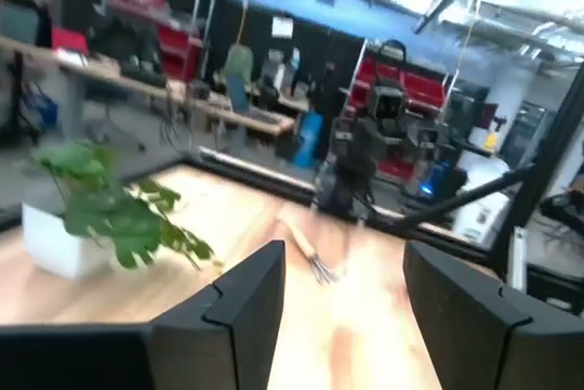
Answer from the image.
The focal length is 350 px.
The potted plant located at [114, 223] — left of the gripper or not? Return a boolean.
True

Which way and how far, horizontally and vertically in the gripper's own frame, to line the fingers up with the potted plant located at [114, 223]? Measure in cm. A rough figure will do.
19 centimetres to the left and 7 centimetres down

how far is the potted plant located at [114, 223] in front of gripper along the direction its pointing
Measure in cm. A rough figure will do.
18 centimetres

